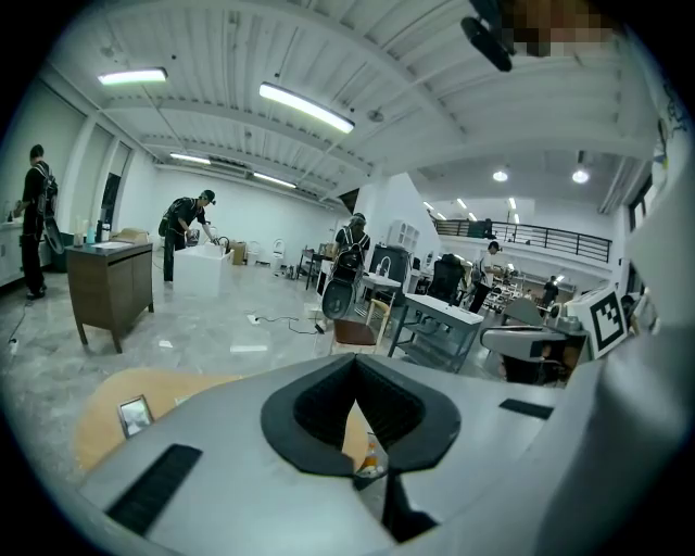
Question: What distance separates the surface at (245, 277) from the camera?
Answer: It's 333.5cm away.

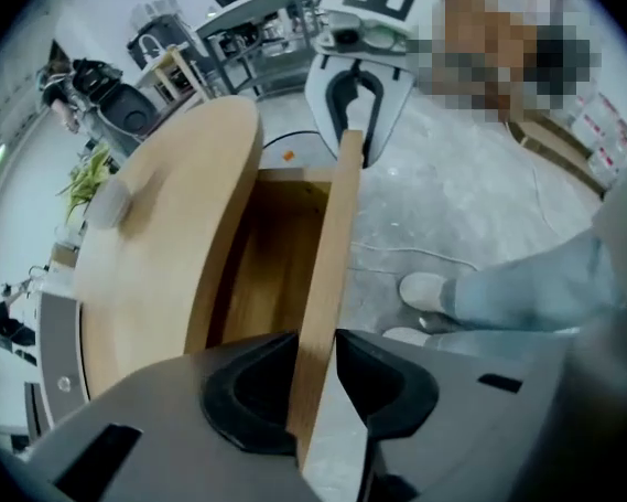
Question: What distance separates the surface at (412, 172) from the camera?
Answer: It's 57.5cm away.

